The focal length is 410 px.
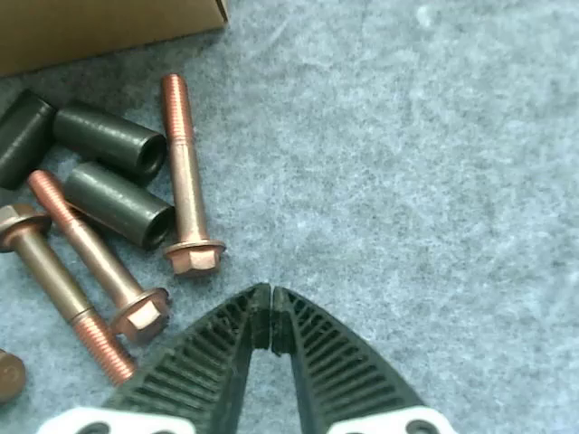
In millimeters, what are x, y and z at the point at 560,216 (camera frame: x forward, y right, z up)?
(136, 86, 0)

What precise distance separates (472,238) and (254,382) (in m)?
0.087

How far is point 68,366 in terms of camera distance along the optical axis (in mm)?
142

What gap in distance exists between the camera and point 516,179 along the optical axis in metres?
0.139

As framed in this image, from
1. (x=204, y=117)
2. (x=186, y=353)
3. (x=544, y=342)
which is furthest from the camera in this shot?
(x=204, y=117)

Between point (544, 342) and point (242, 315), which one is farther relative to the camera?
point (544, 342)

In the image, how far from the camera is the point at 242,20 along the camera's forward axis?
0.156m

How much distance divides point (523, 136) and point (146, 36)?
14.0 cm

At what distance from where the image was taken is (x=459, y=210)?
0.455 feet

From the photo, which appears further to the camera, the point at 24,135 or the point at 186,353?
the point at 24,135

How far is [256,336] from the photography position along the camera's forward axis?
11.3 cm

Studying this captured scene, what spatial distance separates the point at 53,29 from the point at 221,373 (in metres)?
0.128

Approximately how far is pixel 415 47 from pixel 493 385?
0.388ft

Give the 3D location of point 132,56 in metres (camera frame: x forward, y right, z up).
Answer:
(0.158, -0.065, 0.062)

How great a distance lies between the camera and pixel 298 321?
0.109 m

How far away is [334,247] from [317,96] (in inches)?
2.19

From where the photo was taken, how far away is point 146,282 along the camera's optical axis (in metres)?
0.144

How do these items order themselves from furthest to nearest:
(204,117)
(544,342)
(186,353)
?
(204,117) → (544,342) → (186,353)

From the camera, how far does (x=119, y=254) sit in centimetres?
14.6

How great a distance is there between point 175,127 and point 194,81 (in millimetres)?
22

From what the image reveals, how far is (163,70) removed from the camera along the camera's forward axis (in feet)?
0.512

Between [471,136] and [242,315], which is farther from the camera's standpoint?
[471,136]

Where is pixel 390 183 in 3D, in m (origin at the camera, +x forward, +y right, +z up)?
(0.142, 0.031, 0.012)
